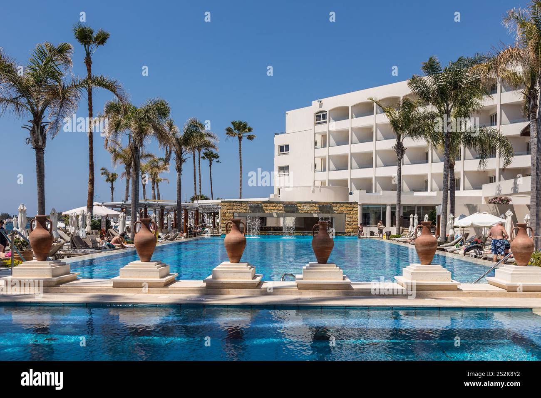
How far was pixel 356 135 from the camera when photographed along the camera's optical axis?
52719 mm

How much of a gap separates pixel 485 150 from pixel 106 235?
83.6 feet

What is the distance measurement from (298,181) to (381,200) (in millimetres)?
16571

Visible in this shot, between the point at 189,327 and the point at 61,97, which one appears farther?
the point at 61,97

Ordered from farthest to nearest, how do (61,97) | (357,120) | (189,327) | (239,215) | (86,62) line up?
(357,120), (239,215), (86,62), (61,97), (189,327)

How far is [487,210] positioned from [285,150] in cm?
3146

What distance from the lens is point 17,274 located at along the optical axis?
9648 mm

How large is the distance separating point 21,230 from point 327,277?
1439cm

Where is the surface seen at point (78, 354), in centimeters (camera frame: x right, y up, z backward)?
(-262, -212, -579)

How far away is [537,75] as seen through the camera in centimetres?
1580

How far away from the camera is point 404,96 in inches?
1837

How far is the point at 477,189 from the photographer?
42812 millimetres

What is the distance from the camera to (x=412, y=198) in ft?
137

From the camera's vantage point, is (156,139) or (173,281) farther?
(156,139)

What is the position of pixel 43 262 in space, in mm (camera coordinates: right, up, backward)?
(-5246, -1467, -9828)

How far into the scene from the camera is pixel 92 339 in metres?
6.43

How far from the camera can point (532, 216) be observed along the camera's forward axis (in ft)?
52.6

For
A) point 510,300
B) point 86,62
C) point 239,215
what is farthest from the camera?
point 239,215

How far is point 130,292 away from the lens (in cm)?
939

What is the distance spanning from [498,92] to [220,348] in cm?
4318

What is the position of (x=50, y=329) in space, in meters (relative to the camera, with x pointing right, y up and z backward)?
(-3.60, -2.13, -6.96)

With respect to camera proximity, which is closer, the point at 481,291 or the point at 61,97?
the point at 481,291

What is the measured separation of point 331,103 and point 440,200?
63.6 ft
